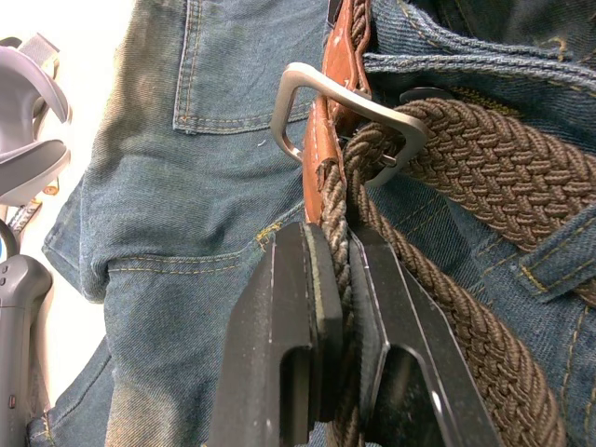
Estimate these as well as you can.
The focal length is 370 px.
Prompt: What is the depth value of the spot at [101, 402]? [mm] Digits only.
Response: 215

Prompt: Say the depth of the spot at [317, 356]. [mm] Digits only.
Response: 60

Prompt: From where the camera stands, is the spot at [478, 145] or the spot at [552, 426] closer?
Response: spot at [552, 426]

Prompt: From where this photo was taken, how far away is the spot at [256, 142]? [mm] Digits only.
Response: 203

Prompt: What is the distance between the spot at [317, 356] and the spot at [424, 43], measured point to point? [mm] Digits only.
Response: 85

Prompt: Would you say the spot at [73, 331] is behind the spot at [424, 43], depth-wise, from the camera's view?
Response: Yes

